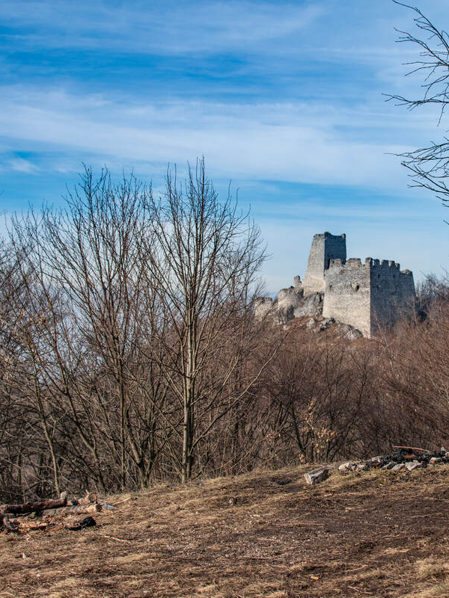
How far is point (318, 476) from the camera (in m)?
5.711
